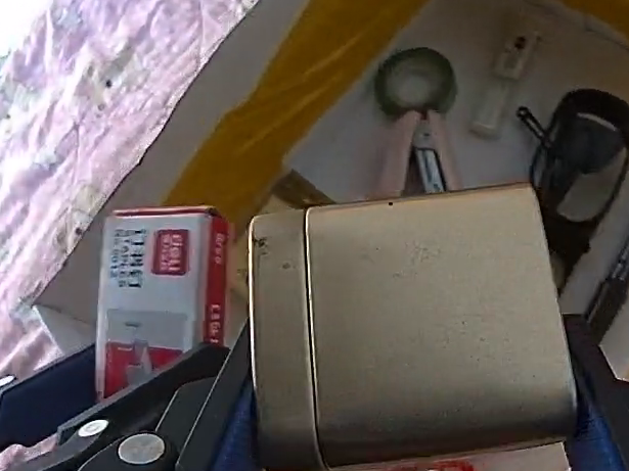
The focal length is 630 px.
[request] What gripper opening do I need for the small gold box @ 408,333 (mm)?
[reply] ~50 millimeters
